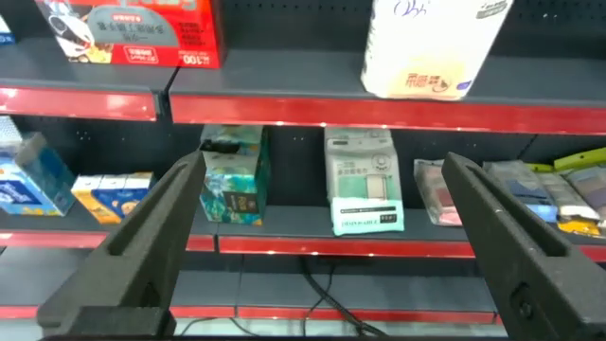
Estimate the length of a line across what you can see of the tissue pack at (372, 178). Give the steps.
Real size: about 17.0 cm
Endpoints: (327, 182), (398, 177)
Size in pixels = sqrt((398 - 327)^2 + (182 - 177)^2) = 71 px
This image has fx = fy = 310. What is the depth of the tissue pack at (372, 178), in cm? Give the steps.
Depth = focal length * real size / size in pixels = 310 * 17.0 / 71 = 74.2 cm
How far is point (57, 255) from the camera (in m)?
0.956
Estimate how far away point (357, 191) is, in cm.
72.2
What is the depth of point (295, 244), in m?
0.708
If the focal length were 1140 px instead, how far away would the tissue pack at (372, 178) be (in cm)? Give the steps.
Depth = focal length * real size / size in pixels = 1140 * 17.0 / 71 = 273.0 cm
